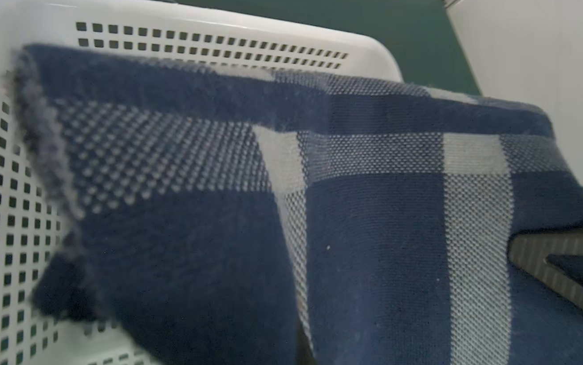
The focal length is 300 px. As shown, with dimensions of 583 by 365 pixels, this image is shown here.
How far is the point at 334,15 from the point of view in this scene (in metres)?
0.441

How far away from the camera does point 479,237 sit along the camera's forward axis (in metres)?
0.156

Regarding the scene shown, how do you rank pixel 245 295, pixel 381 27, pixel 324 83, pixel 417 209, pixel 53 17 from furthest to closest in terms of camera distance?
pixel 381 27 → pixel 53 17 → pixel 417 209 → pixel 324 83 → pixel 245 295

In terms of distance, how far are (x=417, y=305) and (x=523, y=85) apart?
0.602 meters

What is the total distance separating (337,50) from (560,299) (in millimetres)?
233

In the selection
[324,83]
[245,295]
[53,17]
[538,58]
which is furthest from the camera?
[538,58]

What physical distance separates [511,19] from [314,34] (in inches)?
19.84

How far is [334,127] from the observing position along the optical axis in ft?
0.417

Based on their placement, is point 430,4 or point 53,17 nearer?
point 53,17

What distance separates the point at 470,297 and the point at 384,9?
1.589 ft

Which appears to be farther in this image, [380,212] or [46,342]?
[46,342]

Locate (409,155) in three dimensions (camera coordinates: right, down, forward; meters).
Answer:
(0.053, -0.012, 0.142)

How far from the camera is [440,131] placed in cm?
14.8

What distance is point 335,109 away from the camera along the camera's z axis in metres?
0.127

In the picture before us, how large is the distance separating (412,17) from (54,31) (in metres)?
0.551

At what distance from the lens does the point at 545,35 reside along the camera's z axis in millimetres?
536

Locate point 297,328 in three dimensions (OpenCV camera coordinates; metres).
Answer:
(0.001, 0.032, 0.076)

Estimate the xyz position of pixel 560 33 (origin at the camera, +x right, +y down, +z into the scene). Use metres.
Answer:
(0.445, -0.235, 0.522)

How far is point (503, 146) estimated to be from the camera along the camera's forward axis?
0.163 m

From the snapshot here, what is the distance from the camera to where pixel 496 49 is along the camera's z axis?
591 millimetres

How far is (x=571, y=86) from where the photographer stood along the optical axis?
52.8 centimetres

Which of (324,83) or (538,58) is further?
(538,58)

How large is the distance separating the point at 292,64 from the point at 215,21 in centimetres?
9.2
